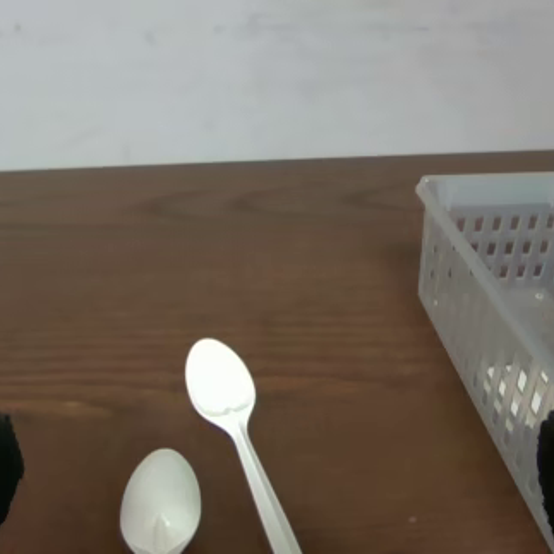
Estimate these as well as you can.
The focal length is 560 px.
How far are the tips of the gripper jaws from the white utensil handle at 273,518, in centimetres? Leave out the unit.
18.9

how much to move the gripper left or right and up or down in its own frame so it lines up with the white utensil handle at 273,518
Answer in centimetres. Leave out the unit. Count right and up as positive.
(0.2, -15.7)

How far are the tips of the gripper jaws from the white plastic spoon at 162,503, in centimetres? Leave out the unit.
19.4

